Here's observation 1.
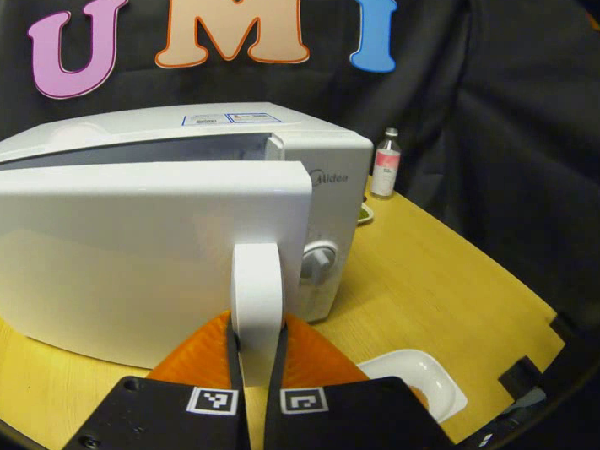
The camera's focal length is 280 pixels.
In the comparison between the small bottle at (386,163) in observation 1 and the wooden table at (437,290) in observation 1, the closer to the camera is the wooden table.
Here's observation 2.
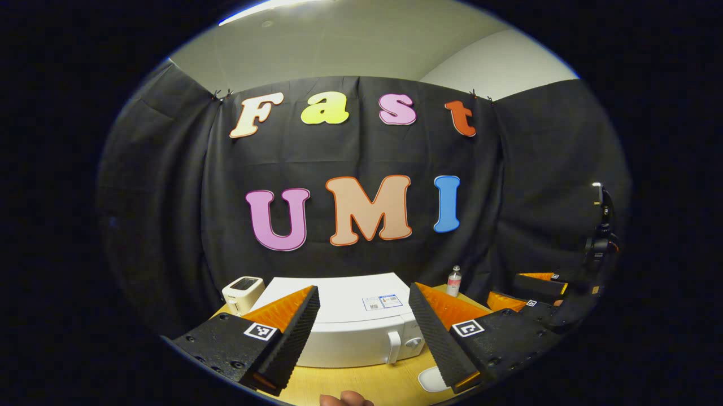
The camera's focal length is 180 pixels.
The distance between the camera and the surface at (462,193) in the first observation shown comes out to 813 millimetres.
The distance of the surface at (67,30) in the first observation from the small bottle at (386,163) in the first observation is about 869 millimetres.
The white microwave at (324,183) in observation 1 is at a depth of 189 millimetres.
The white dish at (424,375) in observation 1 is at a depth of 241 millimetres.
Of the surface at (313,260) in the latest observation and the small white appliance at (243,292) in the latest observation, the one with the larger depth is the surface at (313,260) in the latest observation.
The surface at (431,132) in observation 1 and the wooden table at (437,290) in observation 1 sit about 603 millimetres from each other.
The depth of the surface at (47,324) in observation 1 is 144 millimetres.
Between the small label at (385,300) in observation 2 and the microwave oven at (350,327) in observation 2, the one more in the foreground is the microwave oven.
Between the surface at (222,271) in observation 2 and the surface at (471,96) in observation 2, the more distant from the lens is the surface at (471,96) in observation 2.
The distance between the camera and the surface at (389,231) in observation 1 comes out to 511 millimetres.
